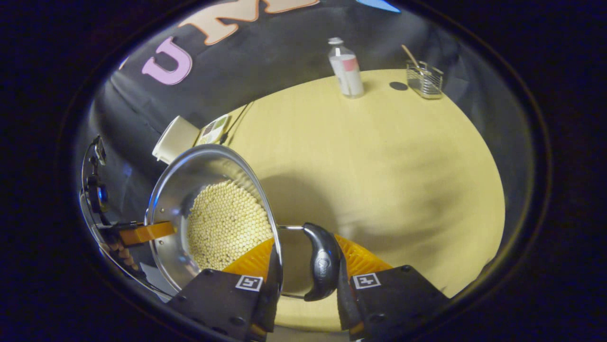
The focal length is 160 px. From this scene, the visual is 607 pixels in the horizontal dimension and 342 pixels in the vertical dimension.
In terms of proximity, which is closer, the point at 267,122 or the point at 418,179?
the point at 418,179

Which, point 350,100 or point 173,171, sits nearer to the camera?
point 173,171

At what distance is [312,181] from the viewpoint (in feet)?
0.908

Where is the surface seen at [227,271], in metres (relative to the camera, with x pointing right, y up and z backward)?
(-0.051, -0.073, -0.072)

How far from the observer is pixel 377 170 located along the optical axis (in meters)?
0.240

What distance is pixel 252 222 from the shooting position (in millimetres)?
177

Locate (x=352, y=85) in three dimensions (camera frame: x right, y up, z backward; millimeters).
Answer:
(117, 248, -299)

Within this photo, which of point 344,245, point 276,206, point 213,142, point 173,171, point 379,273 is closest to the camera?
point 379,273

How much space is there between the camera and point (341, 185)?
0.253 m

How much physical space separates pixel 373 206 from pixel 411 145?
0.509 feet

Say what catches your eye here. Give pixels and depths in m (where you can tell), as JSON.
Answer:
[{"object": "white bottle", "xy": [346, 69], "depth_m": 0.256}, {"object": "wire holder", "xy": [424, 79]}]

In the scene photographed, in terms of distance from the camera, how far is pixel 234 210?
0.633 feet

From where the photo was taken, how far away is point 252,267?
3.23 inches

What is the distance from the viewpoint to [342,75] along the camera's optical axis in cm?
27.9

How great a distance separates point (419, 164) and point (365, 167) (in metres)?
0.103

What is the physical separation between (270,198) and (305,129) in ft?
0.638

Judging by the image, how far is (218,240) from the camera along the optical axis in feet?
0.592

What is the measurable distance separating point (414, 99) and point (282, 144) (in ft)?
1.233
